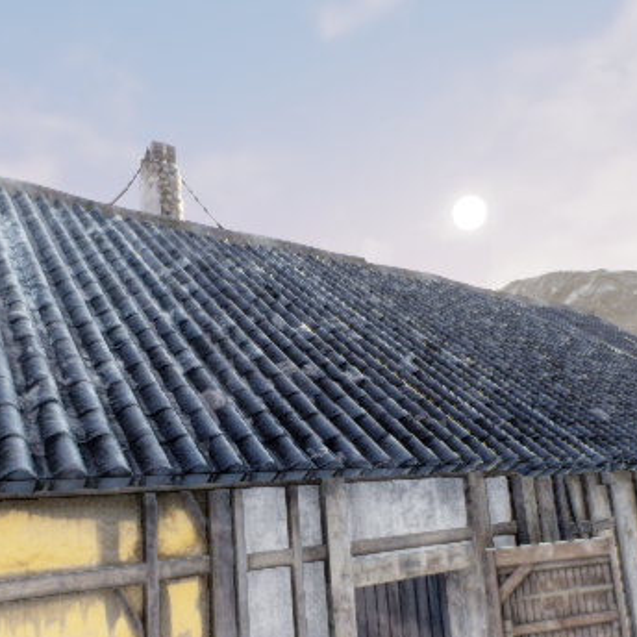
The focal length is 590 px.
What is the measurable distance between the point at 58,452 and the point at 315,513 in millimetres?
1815

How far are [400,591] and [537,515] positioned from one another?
167 cm

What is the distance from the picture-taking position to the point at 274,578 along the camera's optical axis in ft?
10.9

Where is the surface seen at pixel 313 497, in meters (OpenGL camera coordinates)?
(-0.04, -1.14, -3.64)

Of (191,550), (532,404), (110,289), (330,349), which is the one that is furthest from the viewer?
(532,404)

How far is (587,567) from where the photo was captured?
453cm

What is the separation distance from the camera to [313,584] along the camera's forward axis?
3460mm

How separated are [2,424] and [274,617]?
1902mm

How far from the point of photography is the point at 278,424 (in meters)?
3.27

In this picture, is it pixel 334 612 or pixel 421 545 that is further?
pixel 421 545

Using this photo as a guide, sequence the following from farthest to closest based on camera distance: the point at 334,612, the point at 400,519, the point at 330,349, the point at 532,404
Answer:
the point at 532,404 > the point at 330,349 > the point at 400,519 > the point at 334,612

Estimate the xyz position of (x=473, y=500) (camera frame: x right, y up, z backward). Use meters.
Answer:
(1.15, -1.38, -4.41)

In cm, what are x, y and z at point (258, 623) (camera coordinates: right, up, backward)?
(-34, -173, -317)

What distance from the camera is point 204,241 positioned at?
6.67 metres

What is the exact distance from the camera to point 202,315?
14.3 ft

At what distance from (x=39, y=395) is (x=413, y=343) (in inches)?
148

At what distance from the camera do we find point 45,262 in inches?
173

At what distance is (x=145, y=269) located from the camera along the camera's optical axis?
4919 mm

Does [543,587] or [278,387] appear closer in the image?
[278,387]

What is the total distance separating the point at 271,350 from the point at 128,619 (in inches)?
79.3

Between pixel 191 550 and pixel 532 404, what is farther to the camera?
pixel 532 404

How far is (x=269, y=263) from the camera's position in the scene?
6888 millimetres

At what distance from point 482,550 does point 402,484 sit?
84 centimetres
